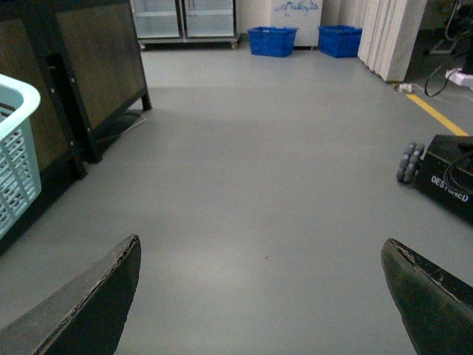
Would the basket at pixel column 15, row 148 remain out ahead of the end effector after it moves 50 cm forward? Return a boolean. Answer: false
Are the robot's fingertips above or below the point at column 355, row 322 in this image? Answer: above
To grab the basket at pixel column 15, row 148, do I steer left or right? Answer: left
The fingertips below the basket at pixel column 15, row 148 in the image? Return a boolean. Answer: true
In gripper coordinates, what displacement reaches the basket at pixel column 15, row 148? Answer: 30.6 cm left, 8.8 cm down and 28.3 cm forward
